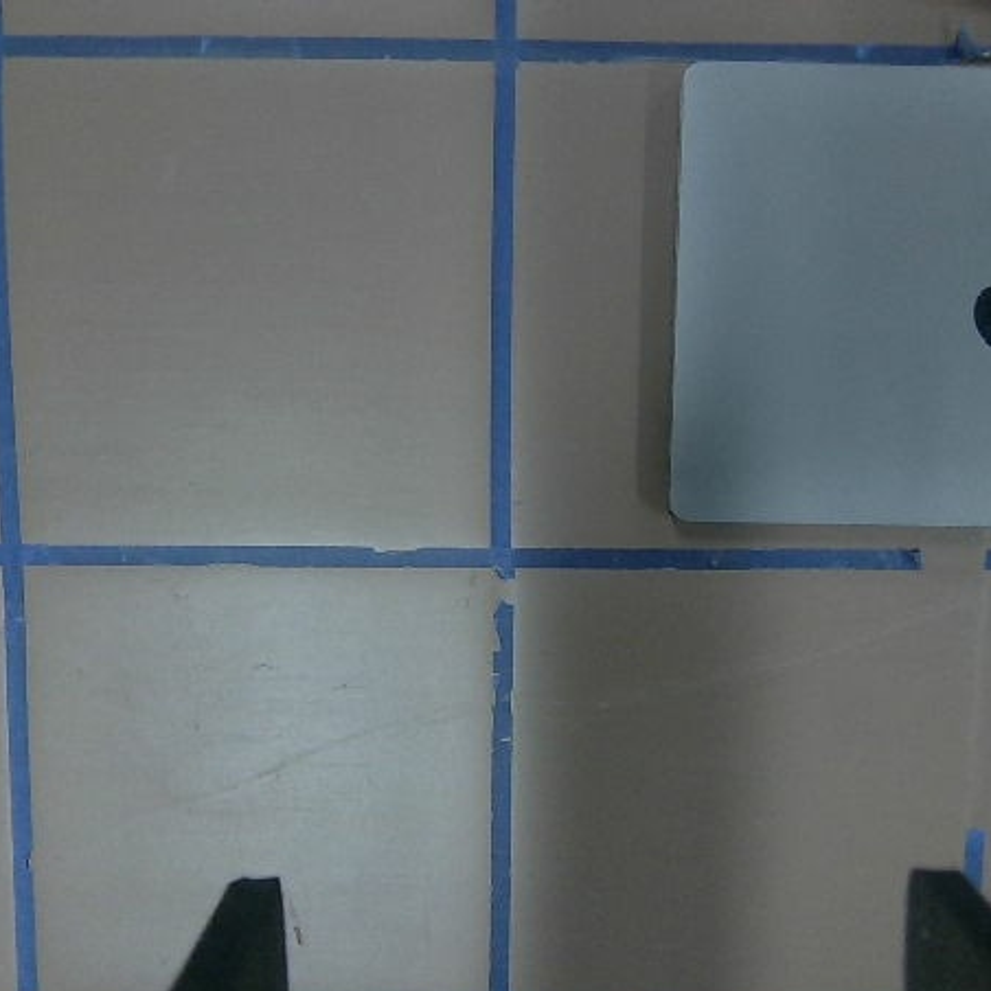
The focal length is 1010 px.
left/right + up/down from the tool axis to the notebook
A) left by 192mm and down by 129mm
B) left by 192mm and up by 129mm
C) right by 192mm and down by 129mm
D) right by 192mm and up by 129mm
D
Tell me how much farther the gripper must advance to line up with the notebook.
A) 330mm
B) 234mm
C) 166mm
A
